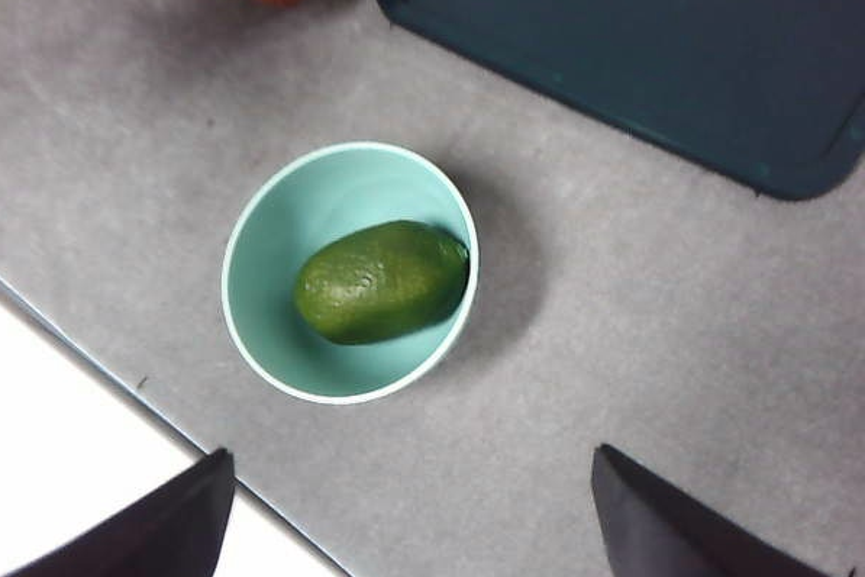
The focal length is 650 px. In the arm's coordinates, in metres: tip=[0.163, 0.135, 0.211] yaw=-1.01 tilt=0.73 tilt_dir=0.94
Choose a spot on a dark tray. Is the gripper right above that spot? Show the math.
Dark tray: at (661, 52)
Where the gripper would land: (541, 495)
Error right in the image ≈ 0.070 m
Error up in the image ≈ 0.211 m
Image right, in the arm's axes = (cos(yaw), sin(yaw)) = (cos(-1.01), sin(-1.01)) = (0.532, -0.847)
Image up, in the arm's axes = (-sin(yaw), cos(yaw)) = (0.847, 0.532)
Move = error right × image right + error up × image up = 0.070 × (0.532, -0.847) + 0.211 × (0.847, 0.532) = (0.216, 0.053) m
New position = tip + move = (0.163, 0.135) + (0.216, 0.053) = (0.379, 0.188) m
Distance to move = √(0.216² + 0.053²) = 0.222 m
Lined up (within 0.02 m)? 0.222 ≥ 0.02, so no
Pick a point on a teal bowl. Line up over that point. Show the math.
Teal bowl: at (251, 329)
Where the gripper would land: (541, 495)
Error right in the image ≈ -0.120 m
Error up in the image ≈ 0.071 m
Image right, in the arm's axes = (cos(yaw), sin(yaw)) = (cos(-1.01), sin(-1.01)) = (0.532, -0.847)
Image up, in the arm's axes = (-sin(yaw), cos(yaw)) = (0.847, 0.532)
Move = error right × image right + error up × image up = -0.120 × (0.532, -0.847) + 0.071 × (0.847, 0.532) = (-0.004, 0.139) m
New position = tip + move = (0.163, 0.135) + (-0.004, 0.139) = (0.159, 0.274) m
Distance to move = √((-0.004)² + 0.139²) = 0.139 m
Lined up already (within 0.02 m)? 0.139 ≥ 0.02, so no
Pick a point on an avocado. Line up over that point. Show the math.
Avocado: at (378, 281)
Where the gripper would land: (541, 495)
Error right in the image ≈ -0.059 m
Error up in the image ≈ 0.088 m
Image right, in the arm's axes = (cos(yaw), sin(yaw)) = (cos(-1.01), sin(-1.01)) = (0.532, -0.847)
Image up, in the arm's axes = (-sin(yaw), cos(yaw)) = (0.847, 0.532)
Move = error right × image right + error up × image up = -0.059 × (0.532, -0.847) + 0.088 × (0.847, 0.532) = (0.043, 0.097) m
New position = tip + move = (0.163, 0.135) + (0.043, 0.097) = (0.206, 0.232) m
Distance to move = √(0.043² + 0.097²) = 0.106 m
Lined up already (within 0.02 m)? 0.106 ≥ 0.02, so no
